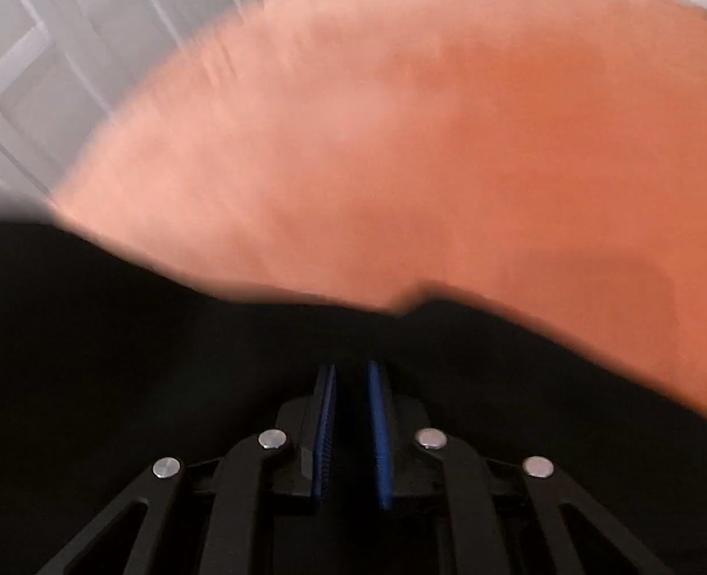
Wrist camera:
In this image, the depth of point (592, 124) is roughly 15.0 centimeters.
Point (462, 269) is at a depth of 13.4 centimeters.
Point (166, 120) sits 28.9 centimeters from the camera.
